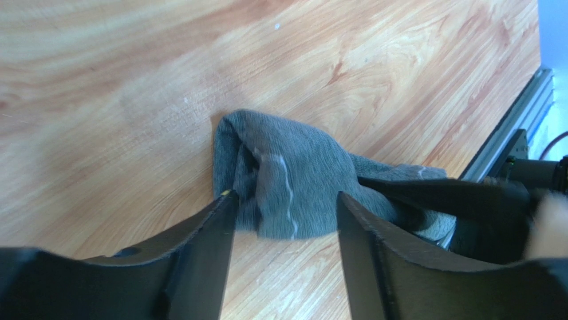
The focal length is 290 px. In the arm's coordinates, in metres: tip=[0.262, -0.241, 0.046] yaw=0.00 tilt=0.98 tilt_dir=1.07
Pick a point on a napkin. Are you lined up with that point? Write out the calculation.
Napkin: pixel (287, 180)
Where the gripper would land if lowered straight down: (280, 197)
Gap right in the image ≈ 0.004 m
Gap up in the image ≈ 0.009 m
Image right, in the arm's axes = (cos(yaw), sin(yaw)) = (cos(0.00), sin(0.00)) = (1.000, 0.000)
Image up, in the arm's axes = (-sin(yaw), cos(yaw)) = (0.000, 1.000)
Move = gap right * image right + gap up * image up = 0.004 * (1.000, 0.000) + 0.009 * (0.000, 1.000) = (0.004, 0.009) m
New position = tip + move = (0.262, -0.241) + (0.004, 0.009) = (0.266, -0.232) m
Distance to move = sqrt(0.004^2 + 0.009^2) = 0.010 m
Lined up (within 0.02 m)? 0.010 < 0.02, so yes
